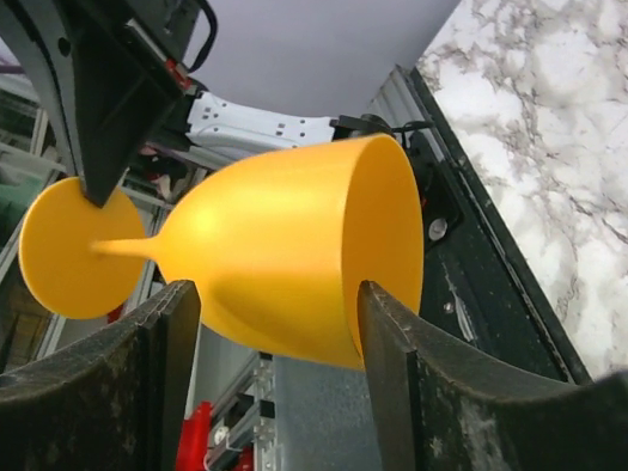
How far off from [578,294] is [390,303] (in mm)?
342

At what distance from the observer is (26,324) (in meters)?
1.991

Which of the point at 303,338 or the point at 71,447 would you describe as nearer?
the point at 71,447

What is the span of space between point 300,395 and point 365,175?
0.673 meters

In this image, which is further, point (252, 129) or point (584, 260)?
point (252, 129)

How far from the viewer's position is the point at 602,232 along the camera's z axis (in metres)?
0.393

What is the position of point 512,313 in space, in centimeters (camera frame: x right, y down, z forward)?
(18.6, 7.3, 44.7)

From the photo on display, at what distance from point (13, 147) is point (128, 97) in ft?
8.773

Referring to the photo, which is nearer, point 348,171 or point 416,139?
point 348,171

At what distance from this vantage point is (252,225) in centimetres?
14.5

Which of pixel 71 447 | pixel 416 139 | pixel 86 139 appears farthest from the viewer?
pixel 416 139

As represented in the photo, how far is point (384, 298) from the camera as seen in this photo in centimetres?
12.2

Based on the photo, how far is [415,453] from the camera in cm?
7.8

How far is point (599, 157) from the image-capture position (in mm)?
415

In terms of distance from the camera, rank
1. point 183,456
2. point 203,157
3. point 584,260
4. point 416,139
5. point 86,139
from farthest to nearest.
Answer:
1. point 183,456
2. point 203,157
3. point 416,139
4. point 584,260
5. point 86,139

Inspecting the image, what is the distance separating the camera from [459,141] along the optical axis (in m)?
0.602

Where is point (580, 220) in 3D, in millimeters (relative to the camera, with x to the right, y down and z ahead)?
(231, -13, 414)

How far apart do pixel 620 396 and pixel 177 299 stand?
106mm

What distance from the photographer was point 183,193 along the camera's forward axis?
257.2 cm

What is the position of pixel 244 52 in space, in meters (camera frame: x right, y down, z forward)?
(-0.118, -0.311, 0.782)

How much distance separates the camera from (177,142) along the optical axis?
626mm

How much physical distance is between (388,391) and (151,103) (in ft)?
0.756

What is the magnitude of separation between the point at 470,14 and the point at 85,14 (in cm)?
59.1
